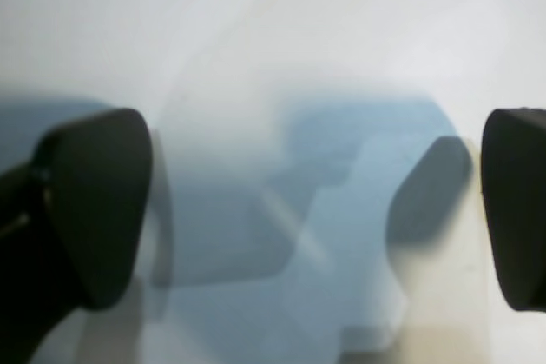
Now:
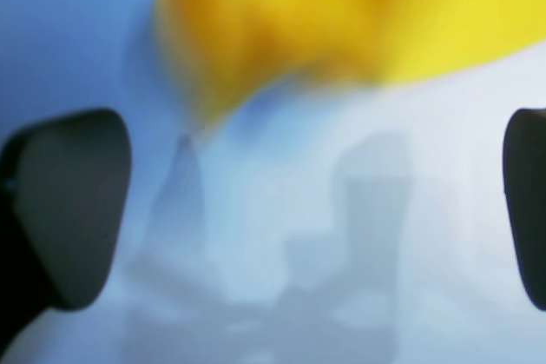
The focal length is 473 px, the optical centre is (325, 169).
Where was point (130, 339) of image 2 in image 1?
hidden
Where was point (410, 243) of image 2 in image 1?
hidden
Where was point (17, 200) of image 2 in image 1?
on the gripper
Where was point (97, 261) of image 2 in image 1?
on the gripper
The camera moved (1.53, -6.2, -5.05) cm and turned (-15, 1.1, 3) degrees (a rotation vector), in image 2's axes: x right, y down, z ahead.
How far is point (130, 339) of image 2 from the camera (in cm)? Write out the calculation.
Match in image 1: hidden, so can't triangulate
Estimated depth ≈ 17.4 cm
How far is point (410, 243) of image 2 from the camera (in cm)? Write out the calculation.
Match in image 1: hidden, so can't triangulate
Estimated depth ≈ 17.2 cm
